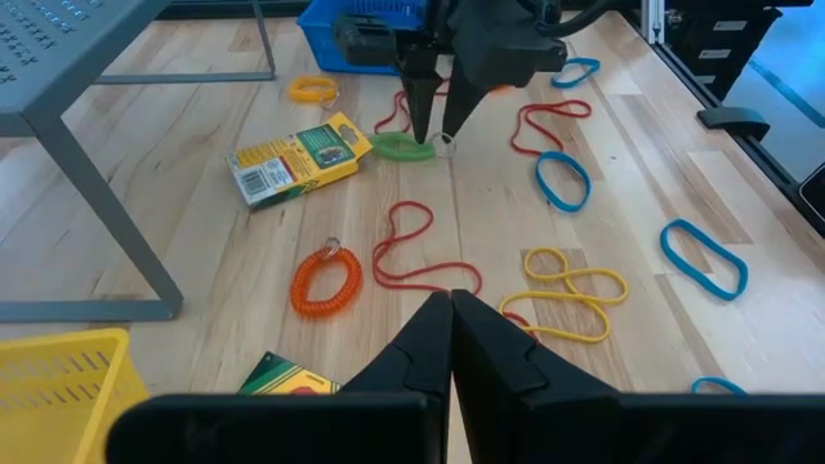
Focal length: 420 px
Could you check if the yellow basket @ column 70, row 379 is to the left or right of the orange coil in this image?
Left.
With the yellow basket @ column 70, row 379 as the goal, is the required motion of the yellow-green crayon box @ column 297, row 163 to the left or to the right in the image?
Left.
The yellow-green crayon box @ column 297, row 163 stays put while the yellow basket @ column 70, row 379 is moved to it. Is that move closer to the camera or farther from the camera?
Farther.
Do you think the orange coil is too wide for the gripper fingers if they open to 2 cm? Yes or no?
Yes.
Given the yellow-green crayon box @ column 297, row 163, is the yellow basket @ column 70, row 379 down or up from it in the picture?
Down.
